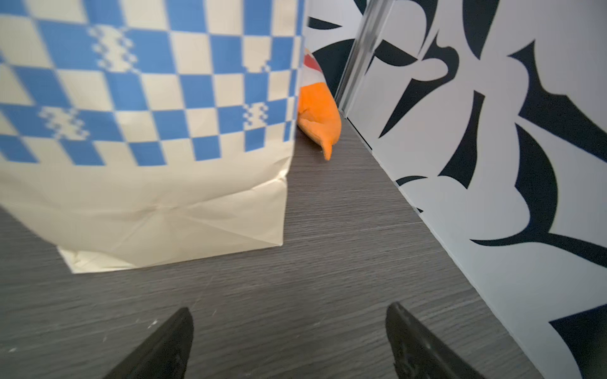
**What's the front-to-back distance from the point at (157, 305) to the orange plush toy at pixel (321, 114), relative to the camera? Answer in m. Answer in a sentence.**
The range offset of the orange plush toy at pixel (321, 114) beyond the point at (157, 305) is 0.163 meters.

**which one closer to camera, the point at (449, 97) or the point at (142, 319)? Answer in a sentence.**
The nearer to the camera, of the point at (449, 97) and the point at (142, 319), is the point at (142, 319).

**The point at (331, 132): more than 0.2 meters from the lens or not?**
Yes

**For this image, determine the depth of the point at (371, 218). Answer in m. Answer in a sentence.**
By my estimate, the point at (371, 218) is 0.258 meters from the camera.

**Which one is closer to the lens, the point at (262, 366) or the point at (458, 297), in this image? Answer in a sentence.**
Comparing how far the point at (262, 366) and the point at (458, 297) are from the camera, the nearer is the point at (262, 366).

